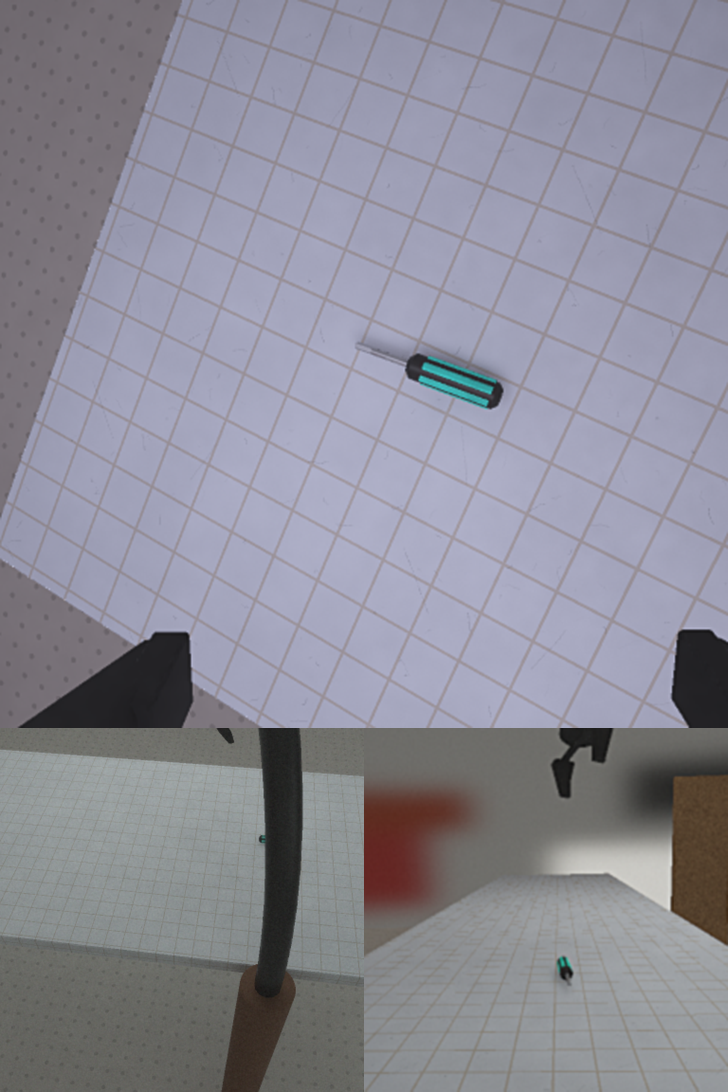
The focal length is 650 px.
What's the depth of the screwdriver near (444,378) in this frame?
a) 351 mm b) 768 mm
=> a
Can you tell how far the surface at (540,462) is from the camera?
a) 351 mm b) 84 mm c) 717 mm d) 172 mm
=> a
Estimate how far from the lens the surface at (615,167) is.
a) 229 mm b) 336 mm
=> b
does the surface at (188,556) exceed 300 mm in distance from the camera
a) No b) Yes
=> b
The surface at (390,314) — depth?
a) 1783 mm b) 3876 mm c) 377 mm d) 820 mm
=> c
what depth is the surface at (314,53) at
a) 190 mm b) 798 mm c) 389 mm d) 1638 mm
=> c
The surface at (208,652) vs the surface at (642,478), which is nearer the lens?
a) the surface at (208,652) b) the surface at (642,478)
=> b
